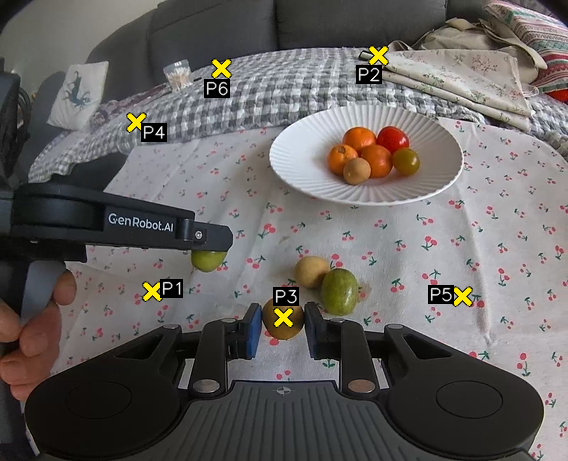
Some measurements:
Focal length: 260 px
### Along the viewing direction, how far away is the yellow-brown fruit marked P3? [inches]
5.0in.

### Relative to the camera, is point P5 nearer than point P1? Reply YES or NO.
YES.

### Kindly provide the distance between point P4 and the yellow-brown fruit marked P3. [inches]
23.7in.

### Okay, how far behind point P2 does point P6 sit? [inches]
8.3in.

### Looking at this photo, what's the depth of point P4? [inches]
19.7in.

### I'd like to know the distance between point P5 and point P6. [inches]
33.8in.

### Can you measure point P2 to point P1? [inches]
25.6in.

